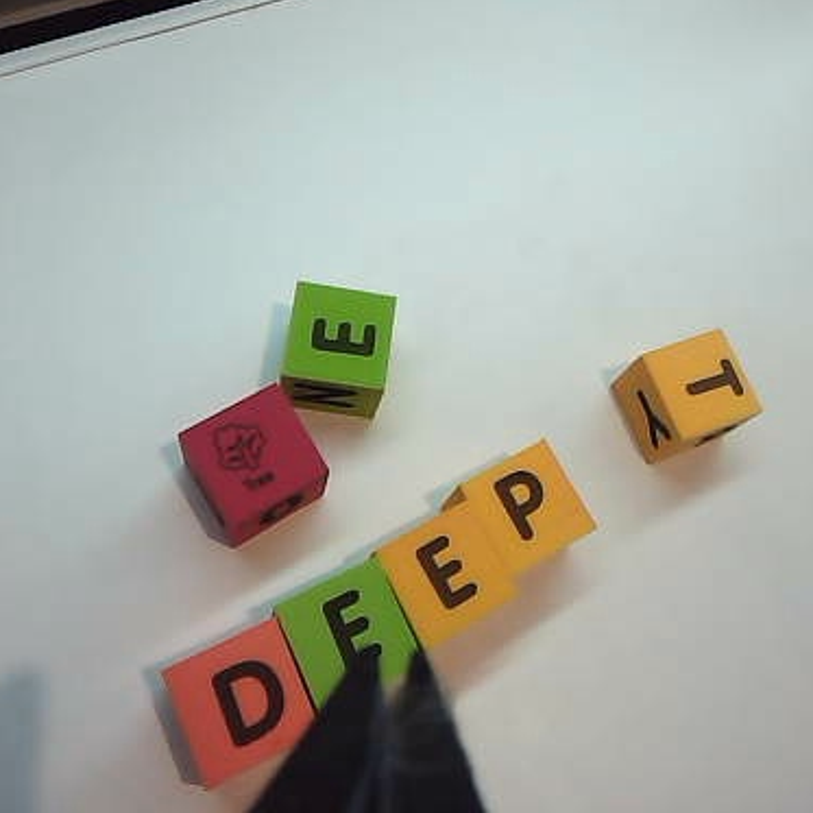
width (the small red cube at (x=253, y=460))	5.8 centimetres
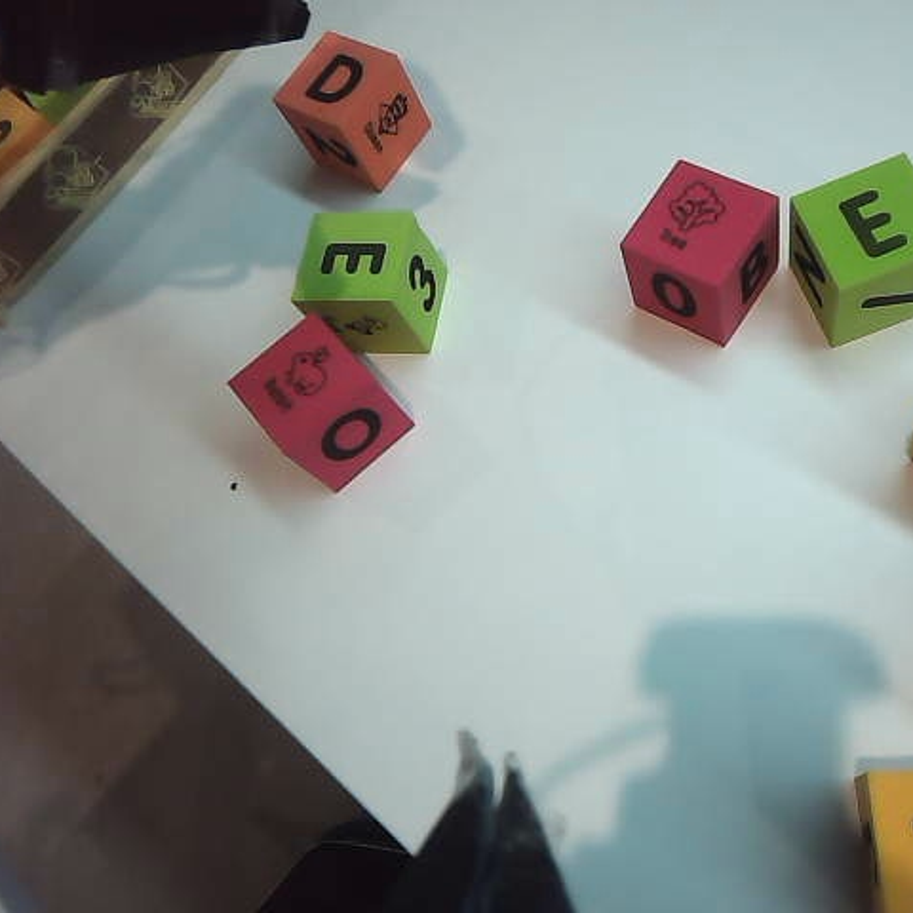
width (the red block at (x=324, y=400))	6.9 centimetres
